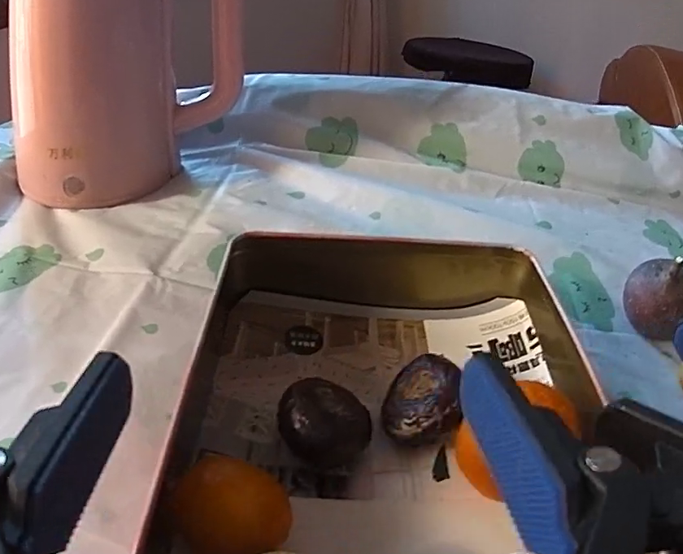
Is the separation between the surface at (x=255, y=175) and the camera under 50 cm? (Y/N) Y
